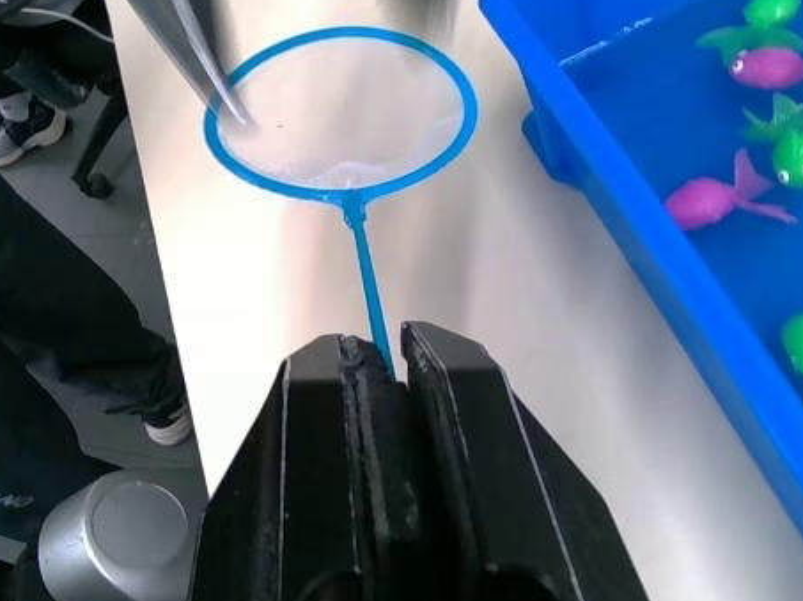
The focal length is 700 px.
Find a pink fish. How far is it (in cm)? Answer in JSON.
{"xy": [704, 201], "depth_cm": 23.7}
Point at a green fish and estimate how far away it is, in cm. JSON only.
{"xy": [802, 155], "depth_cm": 22.5}
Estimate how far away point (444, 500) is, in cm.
6.5
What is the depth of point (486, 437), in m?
0.066
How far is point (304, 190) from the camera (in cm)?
16.4
